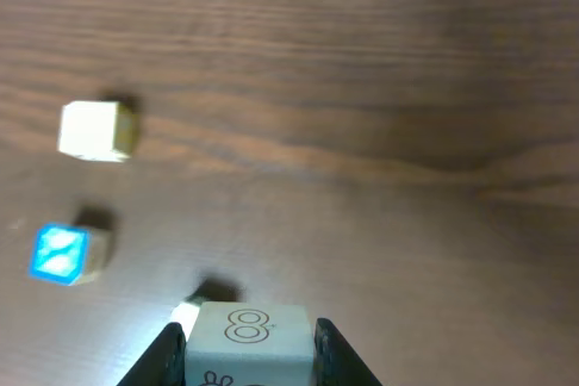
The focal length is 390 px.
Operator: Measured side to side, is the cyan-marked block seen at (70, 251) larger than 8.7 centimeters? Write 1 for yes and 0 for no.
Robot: 0
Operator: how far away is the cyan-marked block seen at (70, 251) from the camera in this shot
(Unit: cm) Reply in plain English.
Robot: Depth: 23.0 centimeters.
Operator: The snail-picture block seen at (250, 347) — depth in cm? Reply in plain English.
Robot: Close to 8.4 centimeters.
